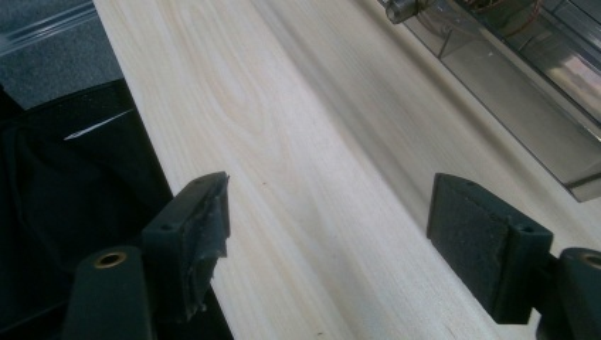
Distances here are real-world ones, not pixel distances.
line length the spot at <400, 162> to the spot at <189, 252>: 14.2 cm
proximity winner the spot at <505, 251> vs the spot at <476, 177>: the spot at <505, 251>
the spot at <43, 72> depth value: 88.1 cm
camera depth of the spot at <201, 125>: 19.4 cm
